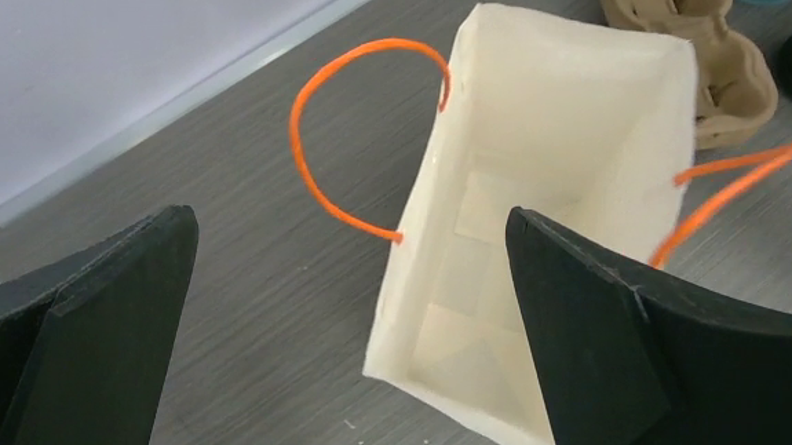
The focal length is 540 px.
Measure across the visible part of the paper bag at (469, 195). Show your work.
True size ≈ 21.0 cm
Opposite edges: (382, 380), (554, 16)
Apparent size = sqrt((554 - 382)^2 + (380 - 16)^2) = 403 px
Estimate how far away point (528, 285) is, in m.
0.133
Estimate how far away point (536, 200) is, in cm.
52.6
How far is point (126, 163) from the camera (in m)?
0.598
